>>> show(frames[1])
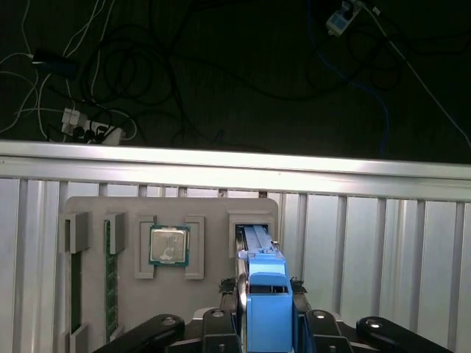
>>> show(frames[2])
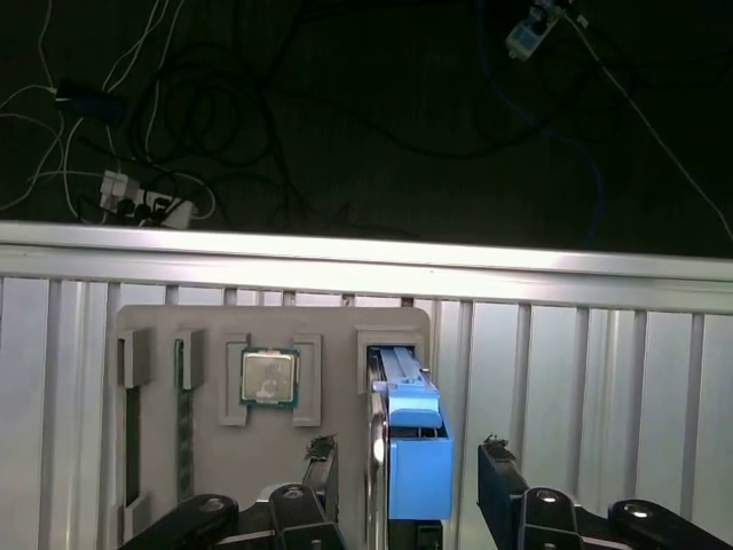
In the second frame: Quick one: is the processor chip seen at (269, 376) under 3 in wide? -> yes
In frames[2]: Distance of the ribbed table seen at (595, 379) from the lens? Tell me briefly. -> Its depth is about 11.9 in.
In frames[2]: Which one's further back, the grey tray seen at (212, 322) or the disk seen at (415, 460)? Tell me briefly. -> It would be the grey tray.
